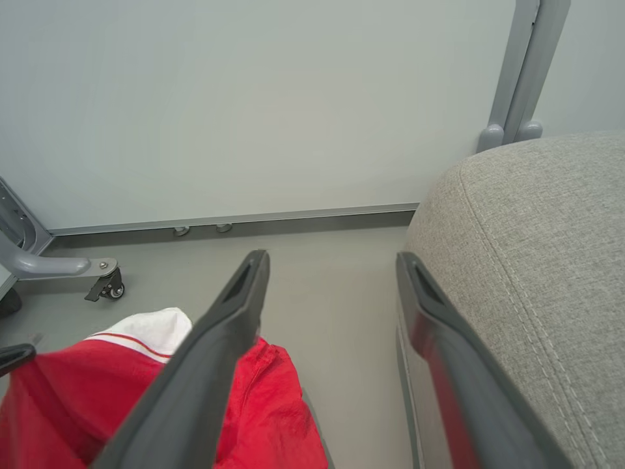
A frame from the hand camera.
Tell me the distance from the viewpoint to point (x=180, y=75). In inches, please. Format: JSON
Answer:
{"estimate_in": 20}
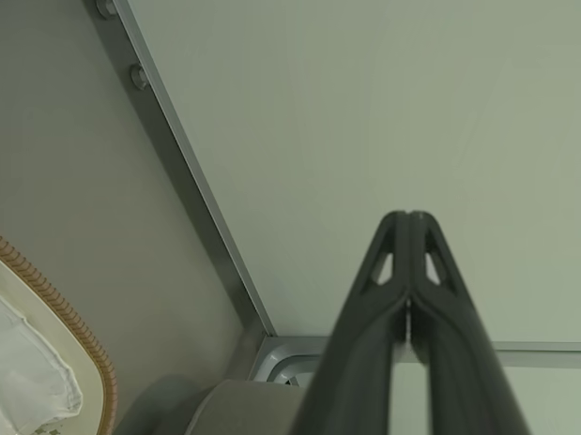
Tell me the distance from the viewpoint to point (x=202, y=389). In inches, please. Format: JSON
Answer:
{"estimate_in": 34}
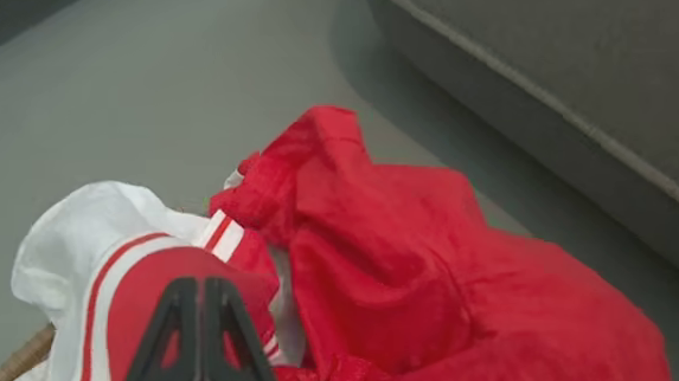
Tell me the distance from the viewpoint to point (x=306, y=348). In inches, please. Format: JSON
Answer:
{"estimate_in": 11}
